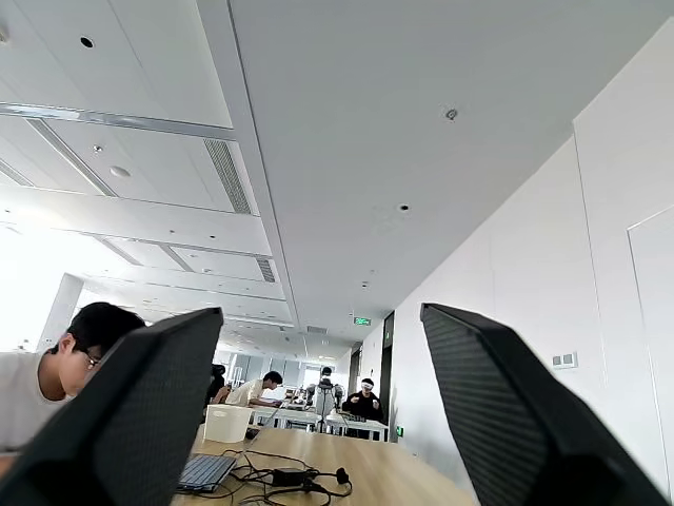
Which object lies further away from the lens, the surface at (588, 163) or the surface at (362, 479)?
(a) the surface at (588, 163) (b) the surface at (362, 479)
a
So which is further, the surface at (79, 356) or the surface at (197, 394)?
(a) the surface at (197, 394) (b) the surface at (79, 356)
b
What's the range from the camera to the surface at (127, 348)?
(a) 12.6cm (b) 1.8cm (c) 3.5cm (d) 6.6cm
d
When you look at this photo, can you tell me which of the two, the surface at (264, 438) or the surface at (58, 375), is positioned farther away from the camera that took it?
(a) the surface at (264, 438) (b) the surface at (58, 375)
a
